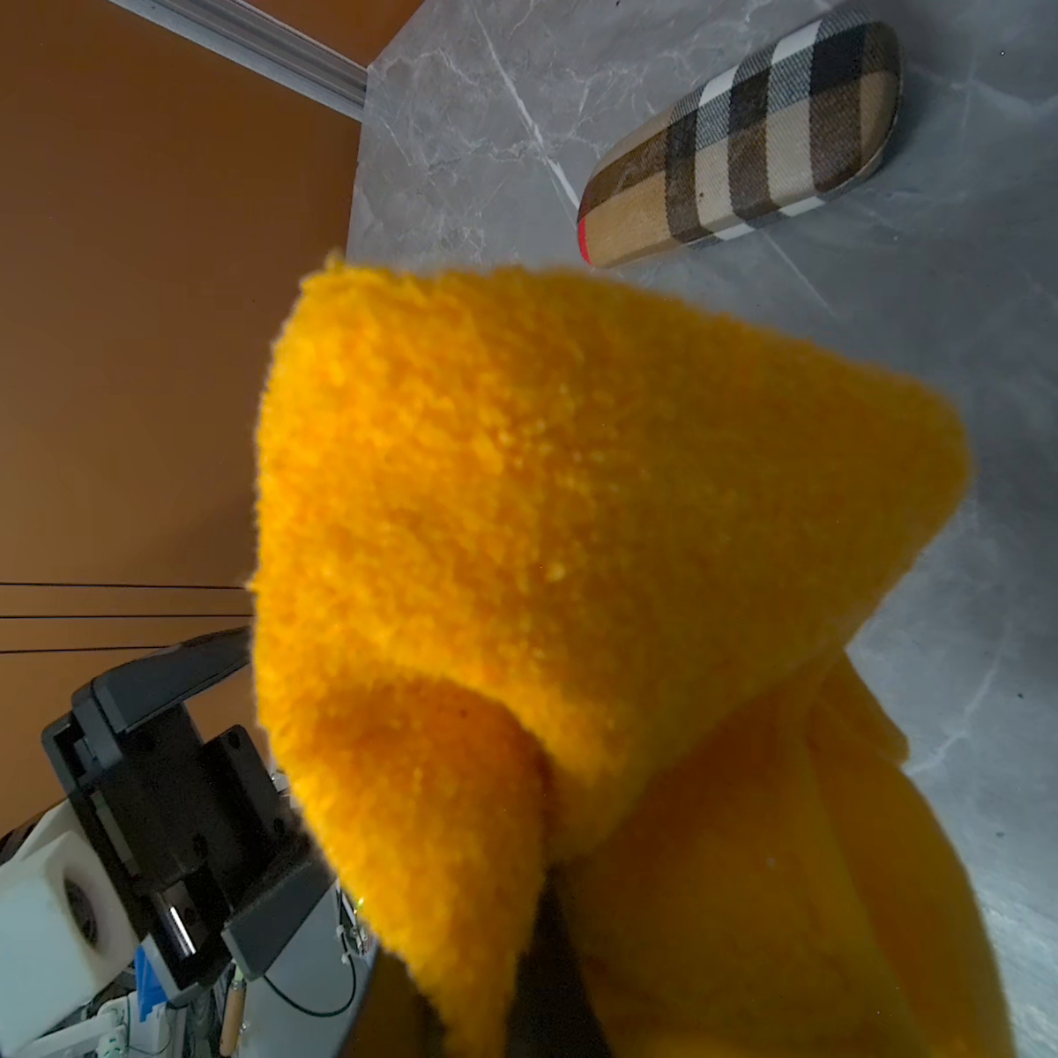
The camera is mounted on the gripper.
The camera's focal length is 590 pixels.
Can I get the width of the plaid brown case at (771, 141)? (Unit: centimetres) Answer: Close to 6.6 cm.
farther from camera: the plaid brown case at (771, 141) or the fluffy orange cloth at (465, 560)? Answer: The plaid brown case.
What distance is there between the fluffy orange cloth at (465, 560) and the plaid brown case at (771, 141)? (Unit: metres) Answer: Approximately 0.259 m.
